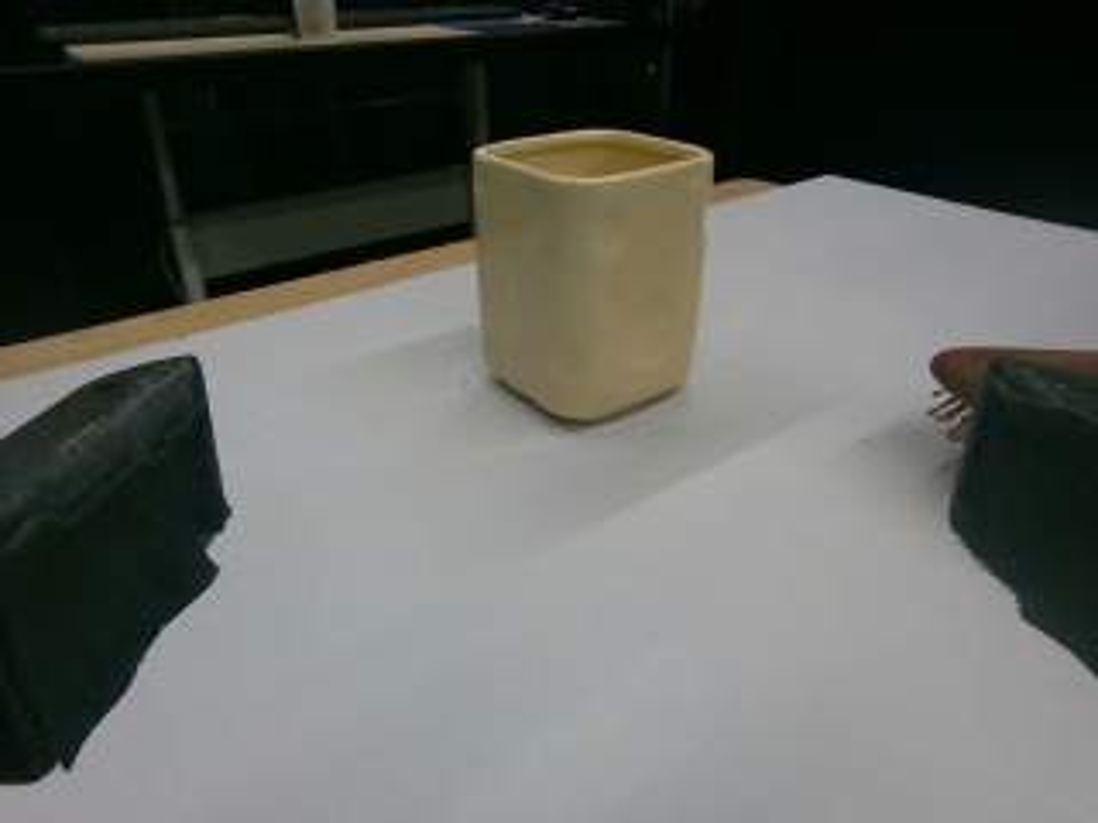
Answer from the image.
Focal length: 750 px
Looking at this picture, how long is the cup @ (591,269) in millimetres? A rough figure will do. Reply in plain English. Around 139 millimetres long.
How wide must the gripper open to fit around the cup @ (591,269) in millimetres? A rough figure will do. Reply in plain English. Close to 98 millimetres.
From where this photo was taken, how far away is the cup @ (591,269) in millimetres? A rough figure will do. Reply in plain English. 290 millimetres or so.
